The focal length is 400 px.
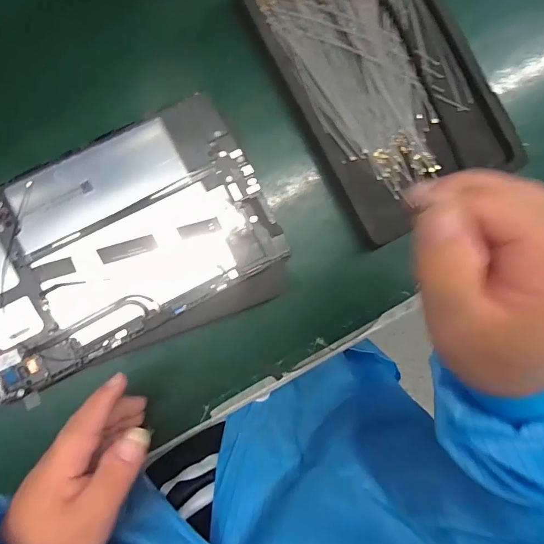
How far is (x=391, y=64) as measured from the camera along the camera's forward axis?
0.327 meters

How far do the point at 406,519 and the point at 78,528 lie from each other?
0.576 feet

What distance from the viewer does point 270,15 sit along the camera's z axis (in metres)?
0.318

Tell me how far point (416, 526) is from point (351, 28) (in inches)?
14.09

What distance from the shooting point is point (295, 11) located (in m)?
0.323

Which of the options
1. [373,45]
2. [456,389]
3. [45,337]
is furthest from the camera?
[373,45]

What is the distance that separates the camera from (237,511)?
10.19 inches

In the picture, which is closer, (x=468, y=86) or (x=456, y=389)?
(x=456, y=389)

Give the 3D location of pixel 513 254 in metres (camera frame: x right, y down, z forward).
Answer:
(0.088, -0.007, 0.149)

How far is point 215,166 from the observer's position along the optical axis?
304 mm

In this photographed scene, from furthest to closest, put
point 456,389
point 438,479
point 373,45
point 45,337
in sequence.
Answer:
1. point 373,45
2. point 45,337
3. point 438,479
4. point 456,389

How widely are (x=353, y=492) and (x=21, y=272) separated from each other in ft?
0.889

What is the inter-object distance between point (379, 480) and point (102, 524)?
0.167 m

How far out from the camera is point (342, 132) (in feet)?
1.082

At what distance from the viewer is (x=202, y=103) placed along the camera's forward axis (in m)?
0.298

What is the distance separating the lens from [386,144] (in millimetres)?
331

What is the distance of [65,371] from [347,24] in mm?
362

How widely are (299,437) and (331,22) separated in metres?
0.344

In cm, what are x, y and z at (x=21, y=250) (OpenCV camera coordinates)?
(-18.9, -1.7, 29.0)

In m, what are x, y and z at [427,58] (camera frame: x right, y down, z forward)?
(0.134, -0.187, 0.338)

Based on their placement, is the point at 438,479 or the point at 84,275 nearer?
the point at 438,479

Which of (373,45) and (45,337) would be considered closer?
(45,337)

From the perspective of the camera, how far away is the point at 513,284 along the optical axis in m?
0.152
